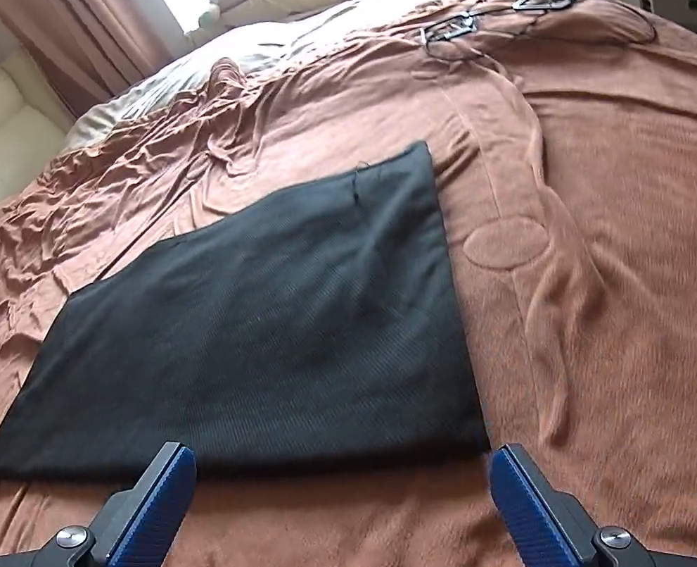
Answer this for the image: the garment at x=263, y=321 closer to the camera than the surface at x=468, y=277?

No.

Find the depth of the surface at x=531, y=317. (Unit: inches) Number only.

8.5

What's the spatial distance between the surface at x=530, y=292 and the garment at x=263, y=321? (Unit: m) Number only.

0.176

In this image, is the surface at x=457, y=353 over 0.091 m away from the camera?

Yes.

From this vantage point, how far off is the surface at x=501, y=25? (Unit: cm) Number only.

51.4

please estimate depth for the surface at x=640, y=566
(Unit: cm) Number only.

5.8

